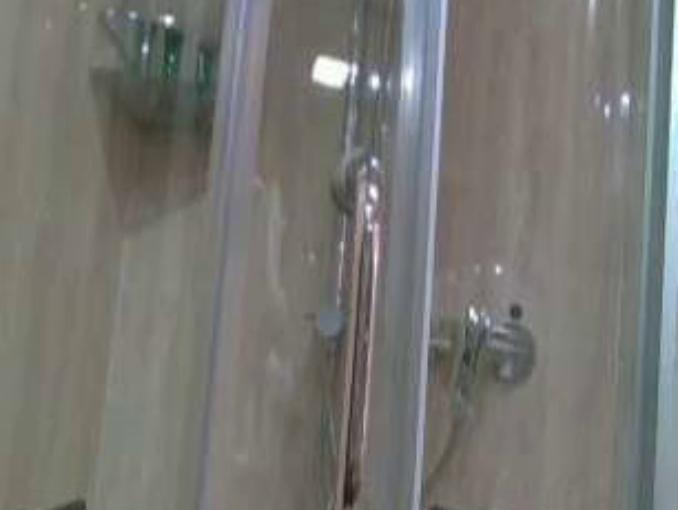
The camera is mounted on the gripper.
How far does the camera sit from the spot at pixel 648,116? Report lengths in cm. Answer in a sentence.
From the lens, the spot at pixel 648,116 is about 119.3 cm away.
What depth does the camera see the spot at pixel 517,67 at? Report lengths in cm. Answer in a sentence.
The z-distance from the camera to the spot at pixel 517,67 is 123.3 cm.
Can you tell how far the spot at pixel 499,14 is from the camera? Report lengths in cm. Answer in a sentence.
In camera coordinates, the spot at pixel 499,14 has a depth of 124.4 cm.
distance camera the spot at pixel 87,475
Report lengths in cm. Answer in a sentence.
The spot at pixel 87,475 has a depth from the camera of 106.2 cm.
